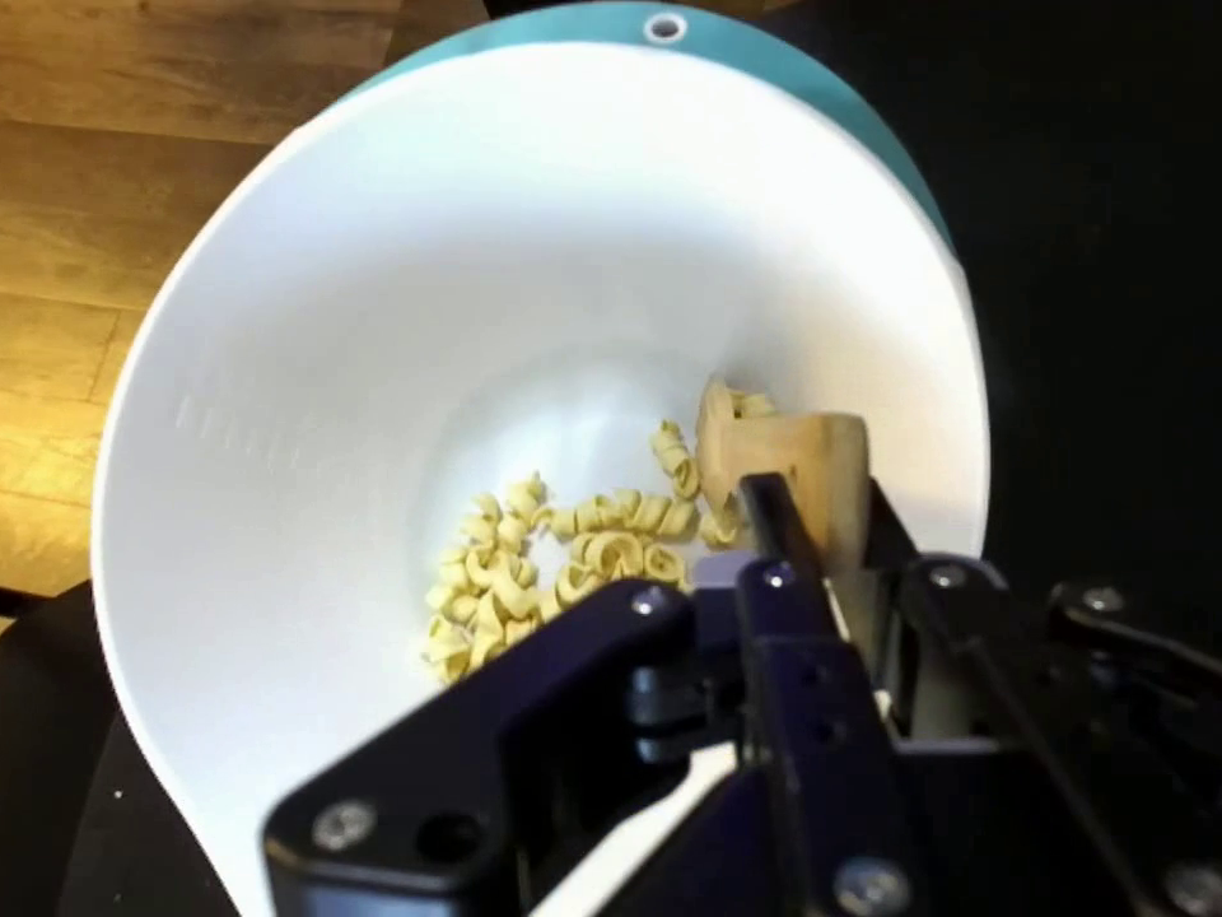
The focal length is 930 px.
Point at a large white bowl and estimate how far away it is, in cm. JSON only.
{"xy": [572, 224], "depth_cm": 37.0}
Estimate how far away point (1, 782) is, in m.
0.73
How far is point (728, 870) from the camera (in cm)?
8.2
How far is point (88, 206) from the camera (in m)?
1.46
